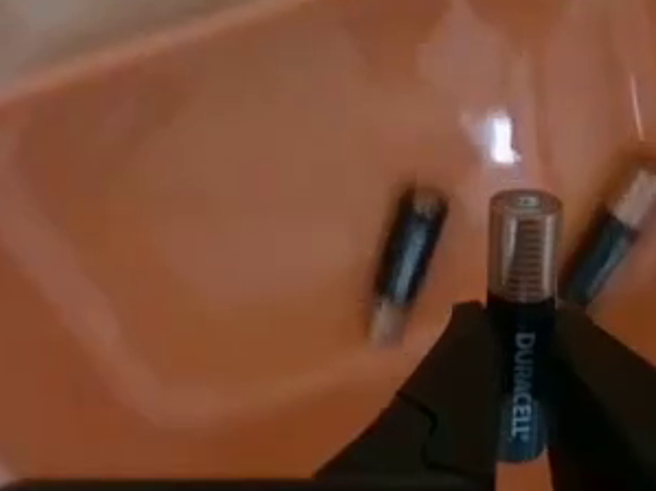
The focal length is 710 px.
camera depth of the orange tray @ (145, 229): 20.9 cm.
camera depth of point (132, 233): 20.9 cm.
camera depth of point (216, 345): 22.6 cm.
